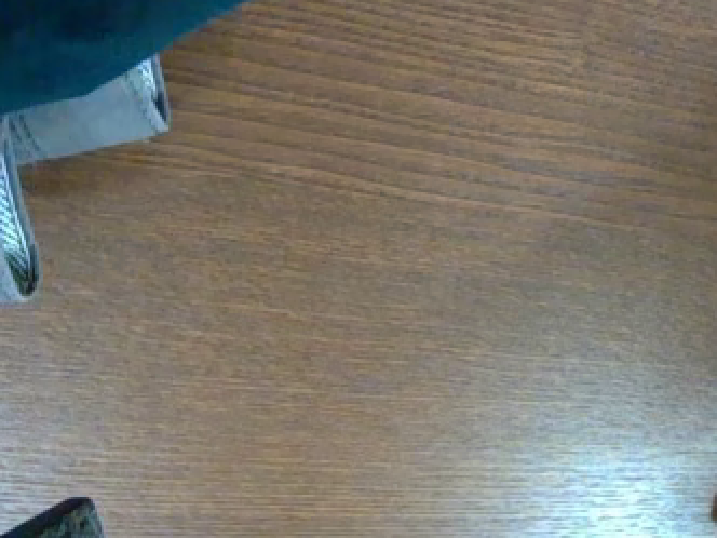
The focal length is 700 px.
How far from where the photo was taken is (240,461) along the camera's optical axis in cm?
26.7

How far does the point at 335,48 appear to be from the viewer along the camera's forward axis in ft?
0.754

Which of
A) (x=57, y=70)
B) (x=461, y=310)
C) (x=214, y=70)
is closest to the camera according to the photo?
(x=57, y=70)

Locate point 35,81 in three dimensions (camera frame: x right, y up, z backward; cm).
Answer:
(-6.8, 4.0, -16.0)

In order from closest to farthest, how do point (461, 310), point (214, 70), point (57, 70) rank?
point (57, 70), point (214, 70), point (461, 310)

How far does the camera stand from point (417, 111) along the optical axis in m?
0.235

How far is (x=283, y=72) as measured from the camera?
231 millimetres

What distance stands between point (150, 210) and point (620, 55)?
0.167m

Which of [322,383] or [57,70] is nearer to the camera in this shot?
[57,70]

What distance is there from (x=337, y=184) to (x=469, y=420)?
103mm

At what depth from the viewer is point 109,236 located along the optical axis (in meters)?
0.244

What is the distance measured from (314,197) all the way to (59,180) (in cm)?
8.1

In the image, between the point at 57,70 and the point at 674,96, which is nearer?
the point at 57,70

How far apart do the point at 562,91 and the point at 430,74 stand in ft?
0.151

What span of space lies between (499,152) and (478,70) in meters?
0.028

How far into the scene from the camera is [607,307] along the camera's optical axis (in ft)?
0.839

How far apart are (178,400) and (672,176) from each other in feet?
0.643

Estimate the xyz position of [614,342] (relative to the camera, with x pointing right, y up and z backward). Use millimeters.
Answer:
(99, -28, -260)

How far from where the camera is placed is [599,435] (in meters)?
0.270

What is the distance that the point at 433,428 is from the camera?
0.266 metres

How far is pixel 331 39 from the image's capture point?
22.9 cm

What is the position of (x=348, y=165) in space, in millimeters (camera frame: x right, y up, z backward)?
(-2, 35, -239)
